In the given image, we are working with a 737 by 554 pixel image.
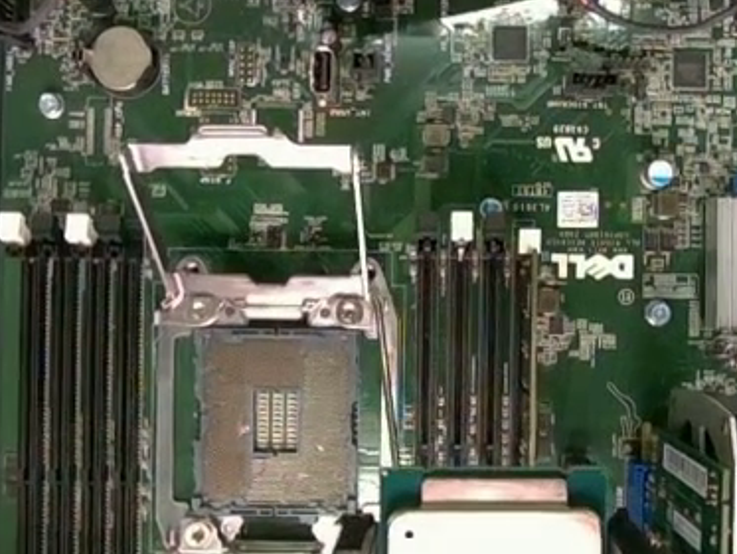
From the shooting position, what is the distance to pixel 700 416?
19.8 centimetres

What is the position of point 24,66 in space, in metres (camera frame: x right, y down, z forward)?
(-0.110, -0.068, 0.260)

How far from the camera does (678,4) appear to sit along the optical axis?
0.797 feet

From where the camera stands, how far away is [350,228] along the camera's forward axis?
0.251 meters

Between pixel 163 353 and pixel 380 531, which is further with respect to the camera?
pixel 163 353

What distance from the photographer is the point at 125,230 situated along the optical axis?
0.811 feet

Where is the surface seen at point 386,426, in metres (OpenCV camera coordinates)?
(0.006, 0.047, 0.248)

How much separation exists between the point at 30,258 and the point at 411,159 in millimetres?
122

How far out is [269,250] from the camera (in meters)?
0.253

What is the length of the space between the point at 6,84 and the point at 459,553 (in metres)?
0.209

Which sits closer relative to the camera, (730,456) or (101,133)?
(730,456)

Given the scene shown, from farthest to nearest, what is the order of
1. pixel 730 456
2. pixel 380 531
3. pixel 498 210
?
pixel 498 210, pixel 730 456, pixel 380 531

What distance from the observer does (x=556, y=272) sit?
9.68 inches

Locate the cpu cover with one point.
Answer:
(242, 149)

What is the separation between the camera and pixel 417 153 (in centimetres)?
24.9

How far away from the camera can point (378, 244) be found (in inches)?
9.86

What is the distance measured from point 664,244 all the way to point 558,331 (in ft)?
0.144

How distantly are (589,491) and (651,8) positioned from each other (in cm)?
16.5
